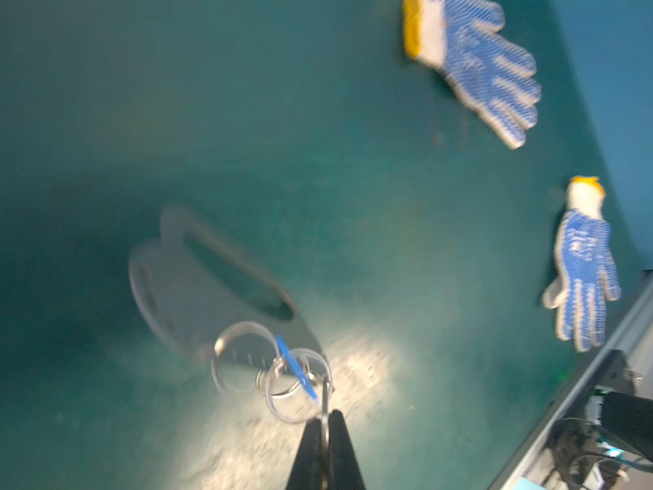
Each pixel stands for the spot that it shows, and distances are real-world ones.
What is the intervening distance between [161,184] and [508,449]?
41.3 cm

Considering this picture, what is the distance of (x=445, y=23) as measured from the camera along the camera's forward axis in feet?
1.062

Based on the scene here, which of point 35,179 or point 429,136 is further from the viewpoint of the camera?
point 429,136

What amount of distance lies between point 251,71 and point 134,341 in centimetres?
20.1

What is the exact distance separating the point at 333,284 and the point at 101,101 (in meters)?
0.194

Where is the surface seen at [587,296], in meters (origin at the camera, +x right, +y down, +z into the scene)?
(0.355, 0.067, 0.380)

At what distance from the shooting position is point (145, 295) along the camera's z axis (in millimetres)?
170

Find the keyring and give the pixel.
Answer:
[299,369]

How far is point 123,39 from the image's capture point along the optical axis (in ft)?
0.628

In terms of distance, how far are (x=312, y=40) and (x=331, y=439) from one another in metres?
0.283

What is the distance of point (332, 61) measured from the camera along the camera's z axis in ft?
0.862

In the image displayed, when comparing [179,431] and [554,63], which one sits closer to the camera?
[179,431]

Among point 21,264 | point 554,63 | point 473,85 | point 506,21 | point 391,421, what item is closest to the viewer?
point 21,264

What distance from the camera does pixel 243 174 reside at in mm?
210

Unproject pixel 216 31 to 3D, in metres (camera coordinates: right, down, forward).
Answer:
(-0.083, -0.148, 0.220)

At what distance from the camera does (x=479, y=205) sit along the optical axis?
1.057ft

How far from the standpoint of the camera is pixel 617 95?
0.456 m

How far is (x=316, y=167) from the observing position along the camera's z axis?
23.9 centimetres
